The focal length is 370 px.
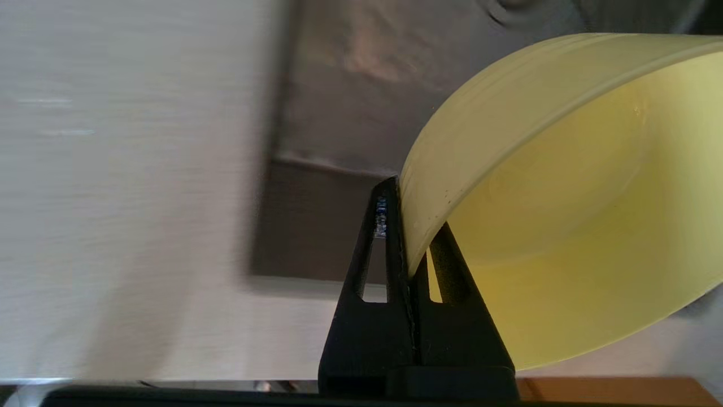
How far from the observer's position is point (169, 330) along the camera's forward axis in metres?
0.271

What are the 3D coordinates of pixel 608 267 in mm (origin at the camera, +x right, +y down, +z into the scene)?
(105, 25, 158)

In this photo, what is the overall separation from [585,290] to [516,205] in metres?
0.048

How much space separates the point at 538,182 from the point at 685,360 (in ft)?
1.881

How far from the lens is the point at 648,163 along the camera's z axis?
0.484 feet

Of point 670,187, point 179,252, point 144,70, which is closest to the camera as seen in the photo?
point 670,187

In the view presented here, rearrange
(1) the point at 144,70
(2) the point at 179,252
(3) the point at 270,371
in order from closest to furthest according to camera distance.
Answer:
(1) the point at 144,70
(2) the point at 179,252
(3) the point at 270,371

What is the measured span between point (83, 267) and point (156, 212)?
0.061 meters

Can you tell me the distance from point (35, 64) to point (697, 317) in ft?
2.383

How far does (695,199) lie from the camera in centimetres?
13.9

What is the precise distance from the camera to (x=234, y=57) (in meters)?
0.199

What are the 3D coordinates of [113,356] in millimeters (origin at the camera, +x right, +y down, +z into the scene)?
(-187, 110, 269)

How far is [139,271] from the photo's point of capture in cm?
24.2

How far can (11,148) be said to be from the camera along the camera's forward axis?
19.0 centimetres

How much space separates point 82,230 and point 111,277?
0.123 ft

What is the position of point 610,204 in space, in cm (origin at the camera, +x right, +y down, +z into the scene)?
(10.8, -0.2, 16.0)

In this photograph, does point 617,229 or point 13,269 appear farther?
point 13,269

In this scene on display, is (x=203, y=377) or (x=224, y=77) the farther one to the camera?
(x=203, y=377)

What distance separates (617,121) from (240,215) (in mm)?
212

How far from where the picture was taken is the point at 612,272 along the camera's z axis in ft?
0.514

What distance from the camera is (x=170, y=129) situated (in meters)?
0.207

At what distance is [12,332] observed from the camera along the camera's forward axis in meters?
0.238
